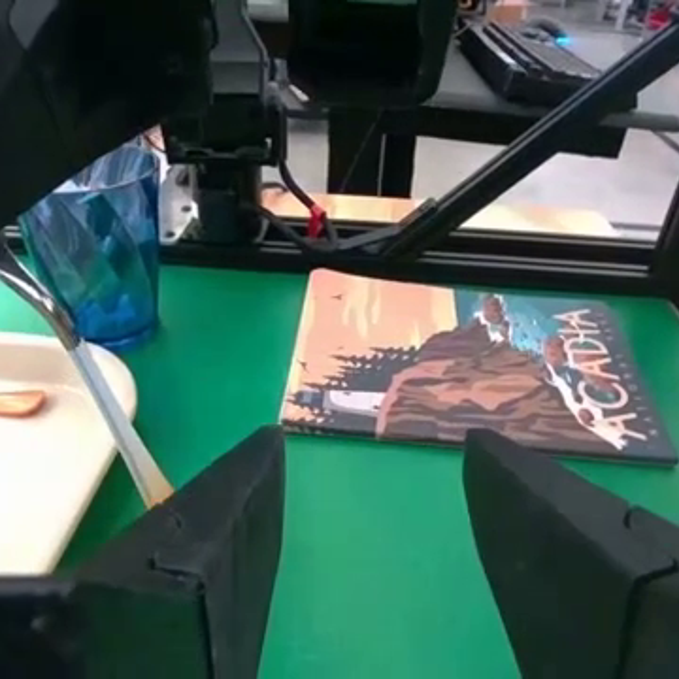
How far away along the pointing direction is the cup from the gripper fingertips (cm)? Reply in plain English. -> The cup lies ahead of the gripper tips, along the gripper axis, by 25.1 cm.
To grab the cup, do I steer left or right? Reply in plain English. -> The cup is positioned to the gripper's left.
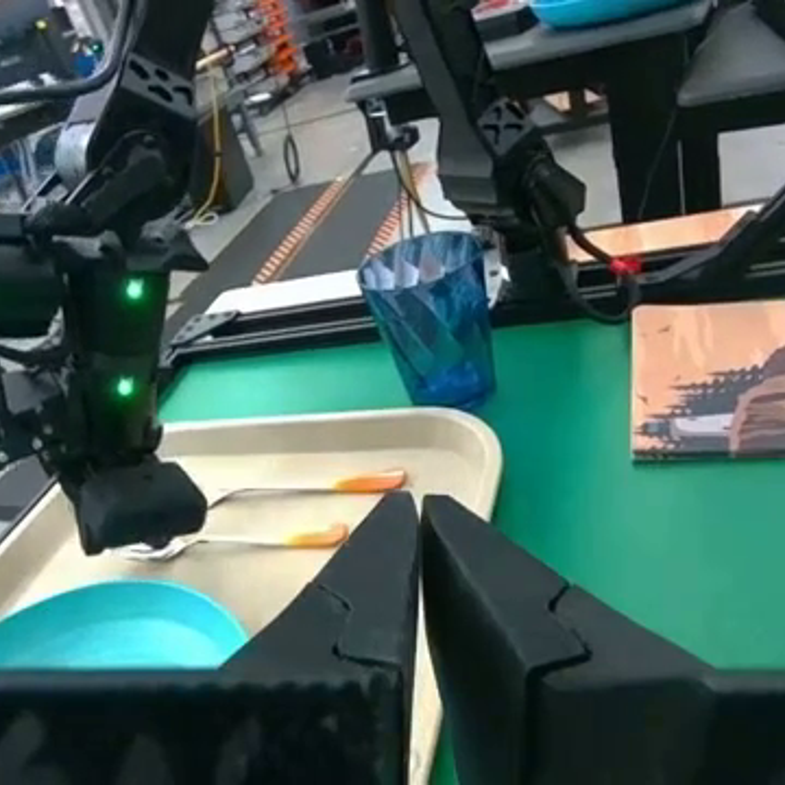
How far away along the pointing direction is the blue cup from the gripper fingertips (cm)? Reply in plain English. -> The blue cup lies ahead of the gripper tips, along the gripper axis, by 41.7 cm.
To grab the orange-red handle at column 352, row 487, do I steer left or right? Reply in plain English. -> The orange-red handle at column 352, row 487 is positioned to the gripper's left.
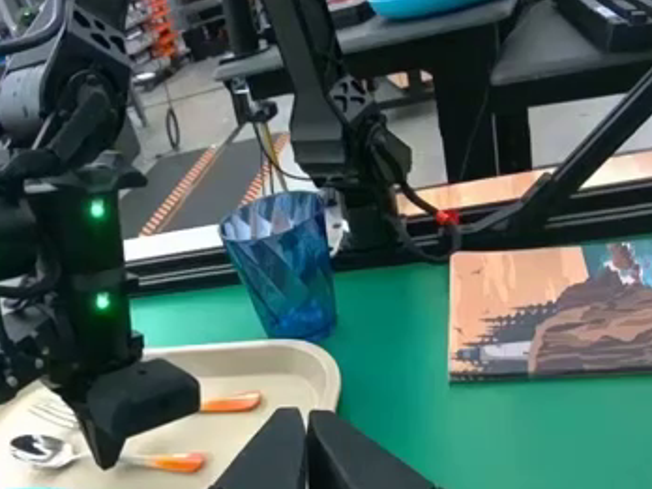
How far away along the pointing direction is the spoon at column 47, row 452 from the gripper fingertips (cm)? Reply in plain English. -> The spoon at column 47, row 452 lies ahead of the gripper tips, along the gripper axis, by 34.2 cm.
To grab the spoon at column 47, row 452, do I steer left or right? Reply in plain English. -> The spoon at column 47, row 452 is positioned to the gripper's left.
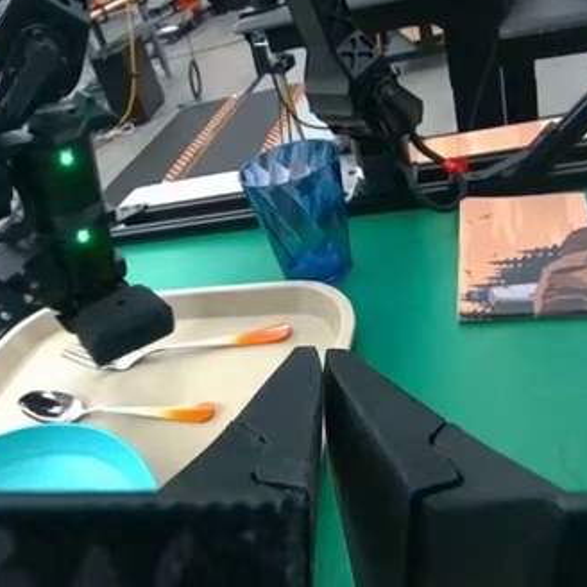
How far away along the pointing direction is the spoon from the gripper fingertips (cm)? Reply in plain English. -> The spoon lies ahead of the gripper tips, along the gripper axis, by 31.8 cm.
To grab the spoon, do I steer left or right? Reply in plain English. -> The spoon is positioned to the gripper's left.
